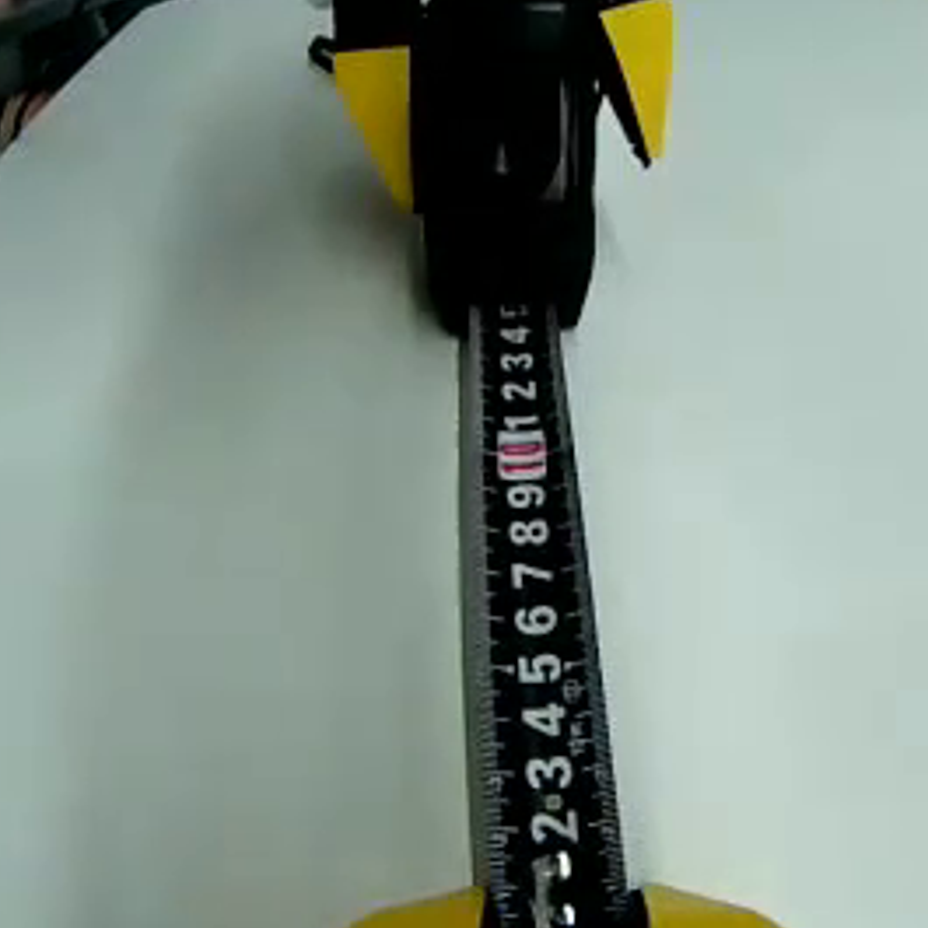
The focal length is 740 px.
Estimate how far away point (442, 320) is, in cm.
19.7
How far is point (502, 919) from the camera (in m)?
0.111
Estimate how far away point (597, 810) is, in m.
0.123
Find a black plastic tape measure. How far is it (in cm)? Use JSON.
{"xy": [555, 880], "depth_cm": 11.6}
